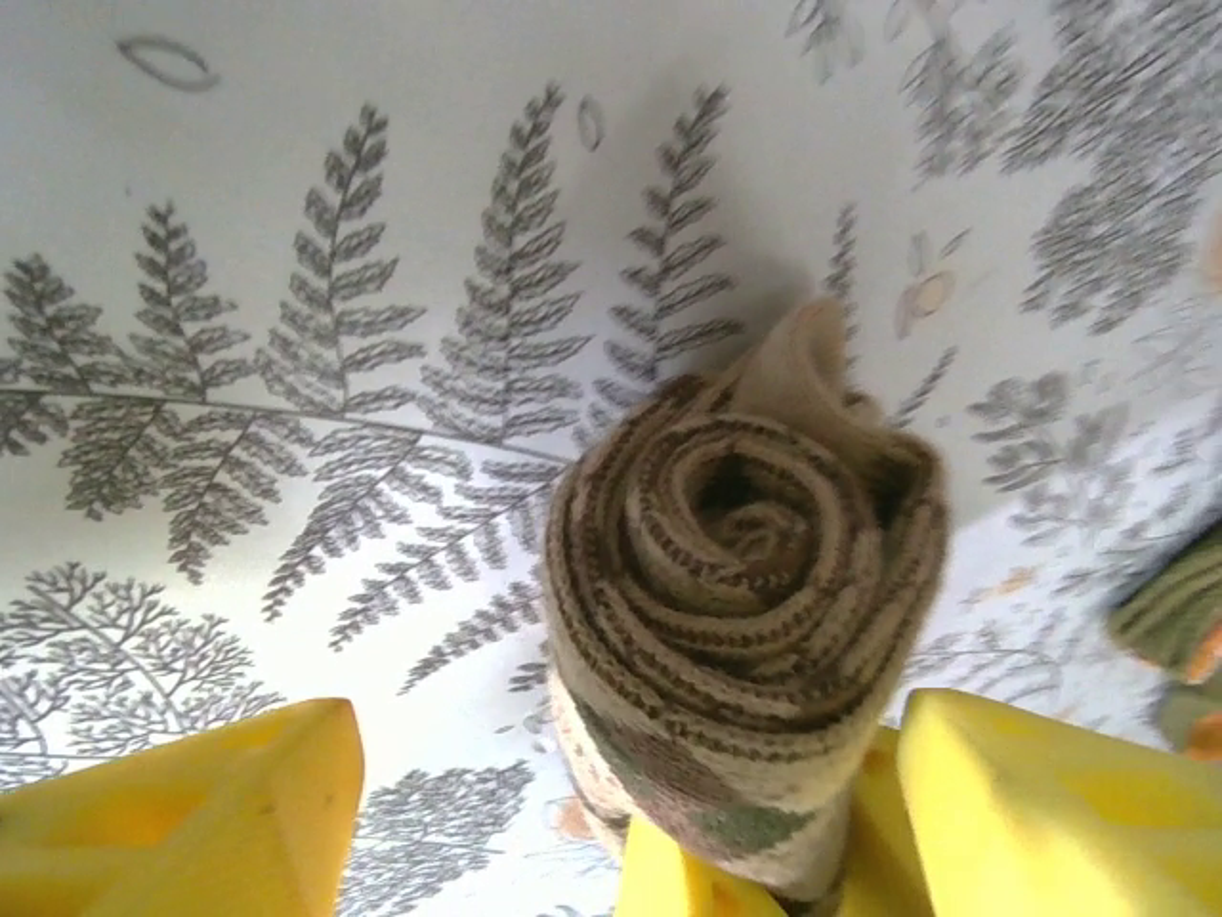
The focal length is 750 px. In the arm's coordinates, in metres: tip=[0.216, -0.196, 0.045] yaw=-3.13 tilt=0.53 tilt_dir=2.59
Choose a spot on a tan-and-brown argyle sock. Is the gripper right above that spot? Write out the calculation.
Tan-and-brown argyle sock: pixel (741, 574)
Where the gripper would land: (531, 549)
Gap right in the picture ≈ 0.011 m
Gap up in the picture ≈ 0.027 m, ignoring height (the point only appears below the landing spot because of the viewpoint)
Picture right, in the arm's axes = (cos(yaw), sin(yaw)) = (cos(-3.13), sin(-3.13)) = (-1.000, -0.012)
Picture up, in the arm's axes = (-sin(yaw), cos(yaw)) = (0.012, -1.000)
Move = gap right · picture right + gap up · picture up = 0.011 · (-1.000, -0.012) + 0.027 · (0.012, -1.000) = (-0.011, -0.027) m
New position = tip + move = (0.216, -0.196) + (-0.011, -0.027) = (0.205, -0.223) m
Length of the move = √((-0.011)² + (-0.027)²) = 0.029 m
Lined up (within 0.02 m)? 0.029 ≥ 0.02, so no
